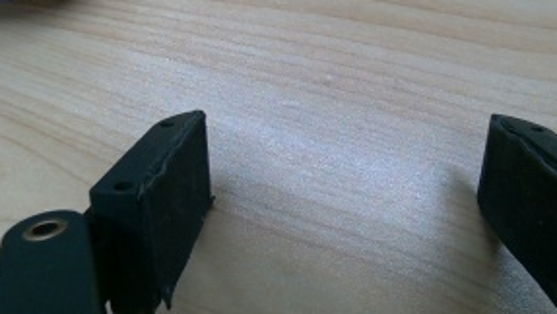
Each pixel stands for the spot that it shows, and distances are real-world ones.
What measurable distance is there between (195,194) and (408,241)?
5.1 centimetres

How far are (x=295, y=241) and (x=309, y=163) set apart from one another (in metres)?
0.02

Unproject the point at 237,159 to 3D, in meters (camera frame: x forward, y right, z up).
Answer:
(0.112, -0.010, -0.001)

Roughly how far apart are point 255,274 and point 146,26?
0.274 feet

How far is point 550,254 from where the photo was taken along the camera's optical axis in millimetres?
69

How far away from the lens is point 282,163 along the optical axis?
11.0 cm

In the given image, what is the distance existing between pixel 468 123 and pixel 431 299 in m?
0.05

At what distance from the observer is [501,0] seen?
12.8 centimetres

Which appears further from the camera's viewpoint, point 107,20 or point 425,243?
point 107,20

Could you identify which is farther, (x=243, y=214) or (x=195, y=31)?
(x=195, y=31)

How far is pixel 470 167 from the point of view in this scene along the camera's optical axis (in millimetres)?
106

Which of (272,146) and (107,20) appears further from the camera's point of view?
(107,20)

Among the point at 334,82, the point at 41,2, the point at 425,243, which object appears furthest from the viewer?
the point at 41,2

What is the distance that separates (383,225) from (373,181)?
0.038 ft

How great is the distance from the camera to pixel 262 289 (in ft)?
0.32

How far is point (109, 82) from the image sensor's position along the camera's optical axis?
0.12m

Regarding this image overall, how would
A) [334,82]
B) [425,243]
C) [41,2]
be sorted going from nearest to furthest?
[425,243] → [334,82] → [41,2]

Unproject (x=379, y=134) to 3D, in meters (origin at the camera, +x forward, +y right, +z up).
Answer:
(0.112, 0.027, 0.006)

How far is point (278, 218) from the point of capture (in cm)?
10.4

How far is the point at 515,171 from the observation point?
0.250ft

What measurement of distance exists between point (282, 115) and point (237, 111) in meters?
0.01

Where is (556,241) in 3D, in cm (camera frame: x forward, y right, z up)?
(6.7, 4.6, -1.4)

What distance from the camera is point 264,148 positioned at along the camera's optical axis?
112 millimetres
